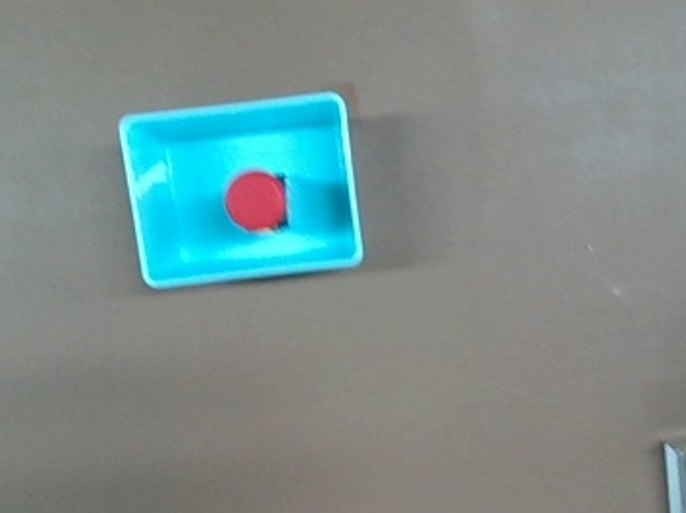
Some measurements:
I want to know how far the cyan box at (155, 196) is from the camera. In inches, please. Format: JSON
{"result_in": 21.0}
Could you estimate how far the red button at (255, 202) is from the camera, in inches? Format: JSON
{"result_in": 19.3}
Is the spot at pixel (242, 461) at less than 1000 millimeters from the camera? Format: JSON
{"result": true}
